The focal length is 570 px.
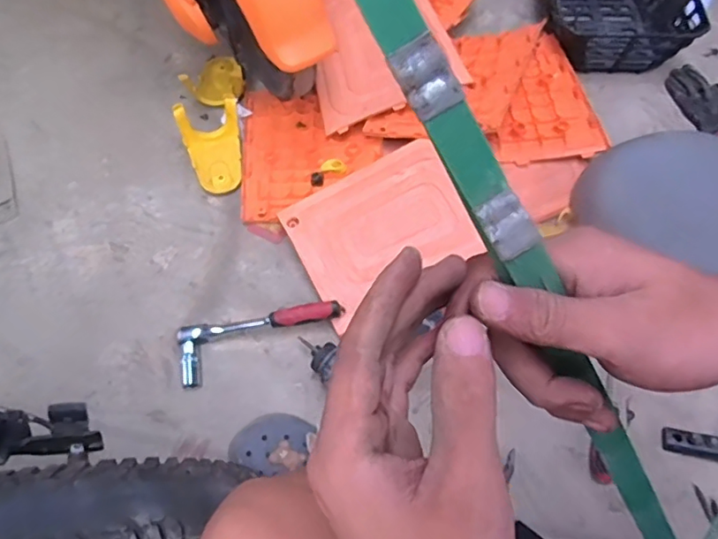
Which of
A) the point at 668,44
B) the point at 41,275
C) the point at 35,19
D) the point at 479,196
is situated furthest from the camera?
the point at 35,19

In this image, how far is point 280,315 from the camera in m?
0.814

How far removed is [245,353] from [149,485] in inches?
16.65

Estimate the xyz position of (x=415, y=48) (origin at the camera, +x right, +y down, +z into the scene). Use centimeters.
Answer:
(1.8, -7.3, 18.8)

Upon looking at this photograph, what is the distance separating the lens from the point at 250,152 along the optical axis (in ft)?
3.320

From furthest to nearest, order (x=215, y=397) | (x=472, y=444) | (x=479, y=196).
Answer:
(x=215, y=397) > (x=479, y=196) > (x=472, y=444)

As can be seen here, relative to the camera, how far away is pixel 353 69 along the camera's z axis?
100.8 cm

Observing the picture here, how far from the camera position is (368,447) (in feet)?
0.645

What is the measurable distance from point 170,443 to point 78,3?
105.4 cm

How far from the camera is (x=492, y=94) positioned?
953 millimetres

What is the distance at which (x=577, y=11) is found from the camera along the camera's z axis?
1228mm

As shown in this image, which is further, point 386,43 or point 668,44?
point 668,44

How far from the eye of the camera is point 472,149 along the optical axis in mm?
206

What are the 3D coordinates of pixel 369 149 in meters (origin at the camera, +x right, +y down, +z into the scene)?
(0.017, -0.207, 0.984)

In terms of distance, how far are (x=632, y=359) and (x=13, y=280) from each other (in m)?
0.936

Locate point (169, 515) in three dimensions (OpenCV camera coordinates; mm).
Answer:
(-142, 184, 416)

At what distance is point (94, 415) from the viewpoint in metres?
0.762

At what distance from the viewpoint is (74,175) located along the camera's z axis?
100.0cm

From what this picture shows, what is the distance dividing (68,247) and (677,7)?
122.5 cm

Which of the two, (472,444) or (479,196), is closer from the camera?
(472,444)

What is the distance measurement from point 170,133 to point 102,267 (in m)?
0.292

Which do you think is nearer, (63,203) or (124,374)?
(124,374)

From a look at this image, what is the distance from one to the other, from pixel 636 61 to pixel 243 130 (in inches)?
29.88
